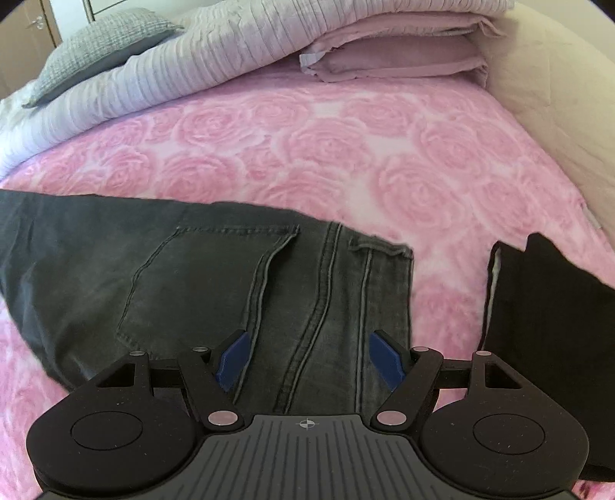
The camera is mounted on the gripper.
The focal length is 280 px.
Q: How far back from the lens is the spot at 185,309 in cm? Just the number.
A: 22.2
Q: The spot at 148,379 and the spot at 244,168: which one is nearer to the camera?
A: spot at 148,379
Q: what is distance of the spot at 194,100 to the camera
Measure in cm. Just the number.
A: 46.6
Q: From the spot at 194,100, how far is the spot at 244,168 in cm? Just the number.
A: 24.5
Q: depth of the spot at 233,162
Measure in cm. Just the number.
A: 37.6
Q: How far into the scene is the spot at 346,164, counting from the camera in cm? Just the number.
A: 36.6
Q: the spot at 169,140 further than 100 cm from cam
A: no
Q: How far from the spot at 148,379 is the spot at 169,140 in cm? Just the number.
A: 44.5
